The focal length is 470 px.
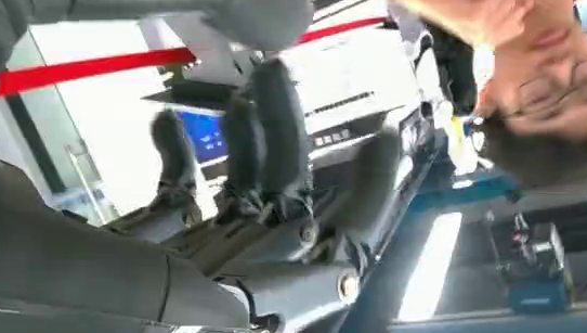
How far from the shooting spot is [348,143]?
8214mm

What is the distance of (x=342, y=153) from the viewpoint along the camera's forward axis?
27.257ft

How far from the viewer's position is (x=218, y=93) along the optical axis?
55.08 inches

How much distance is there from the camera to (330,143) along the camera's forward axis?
8.348m

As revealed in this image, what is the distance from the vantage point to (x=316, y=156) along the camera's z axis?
335.08 inches

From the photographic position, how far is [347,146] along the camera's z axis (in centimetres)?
822.9
